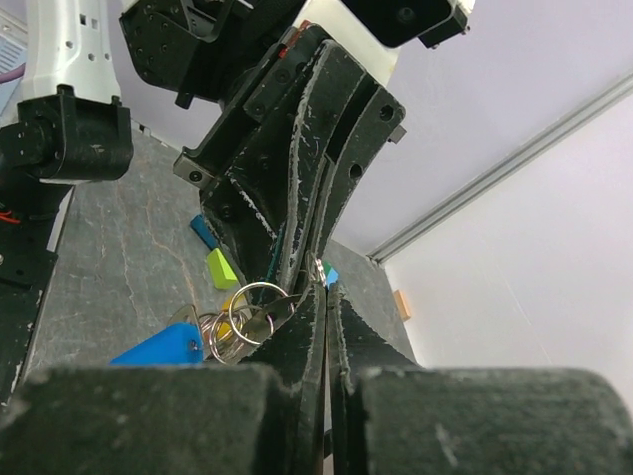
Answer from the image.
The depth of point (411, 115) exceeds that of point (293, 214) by 25.5 inches.
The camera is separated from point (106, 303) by 17.8 inches.
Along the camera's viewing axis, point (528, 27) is 28.4 inches out.
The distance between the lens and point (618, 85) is 32.7 inches.
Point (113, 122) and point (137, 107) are 14.3 inches apart.
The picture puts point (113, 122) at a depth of 15.4 inches.
